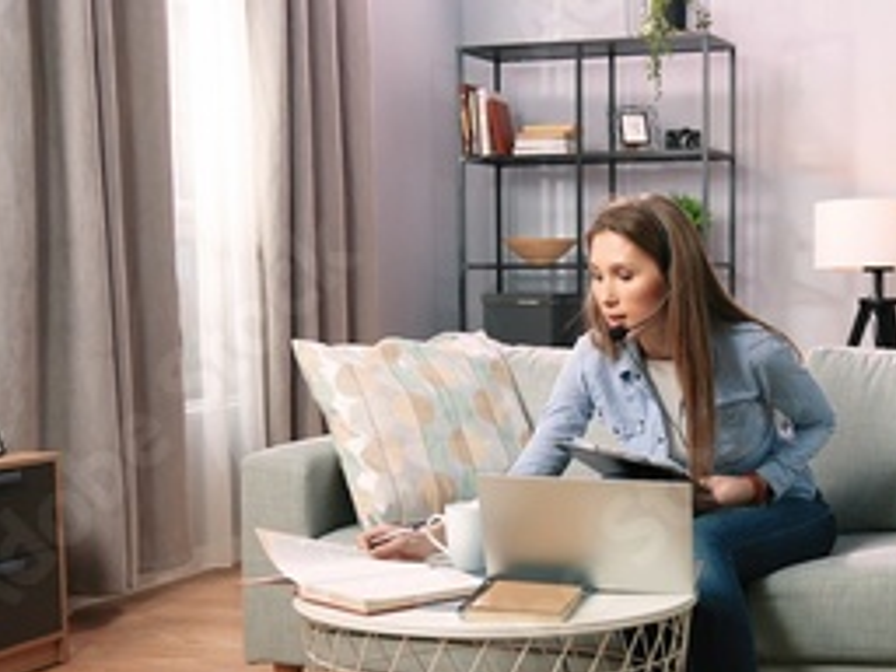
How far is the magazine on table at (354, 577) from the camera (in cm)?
205.3
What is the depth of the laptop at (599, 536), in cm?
200.0
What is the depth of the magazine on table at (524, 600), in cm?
191.8
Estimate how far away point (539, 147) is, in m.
5.625
